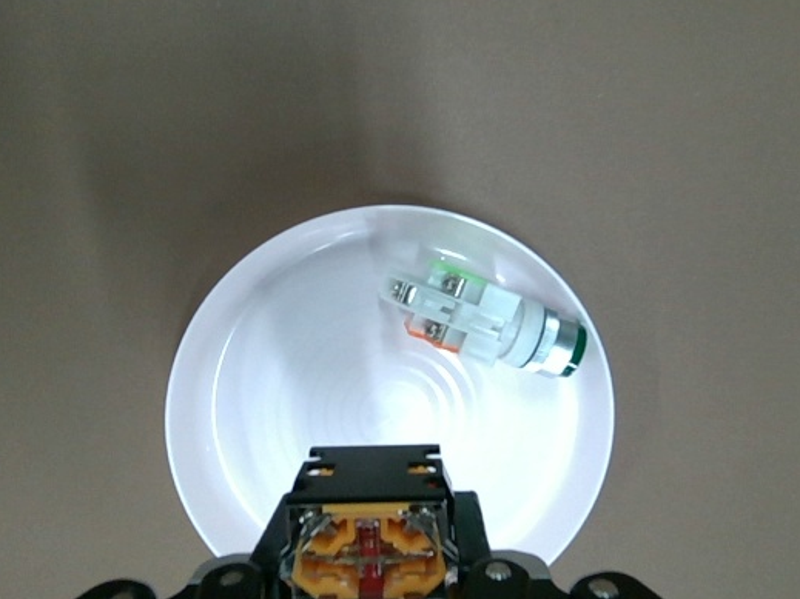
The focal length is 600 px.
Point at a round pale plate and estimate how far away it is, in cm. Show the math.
Location: (296, 361)
Endpoints: (172, 376), (611, 387)
Size in the image = √((611 - 172)² + (387 - 376)²) = 439 px
Physical size ≈ 18.0 cm
Depth = focal length · physical size / size in the image = 600 · 18.0 / 439 = 24.6 cm
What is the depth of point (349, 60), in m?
0.23
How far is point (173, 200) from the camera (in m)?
0.24
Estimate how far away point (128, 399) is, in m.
0.25
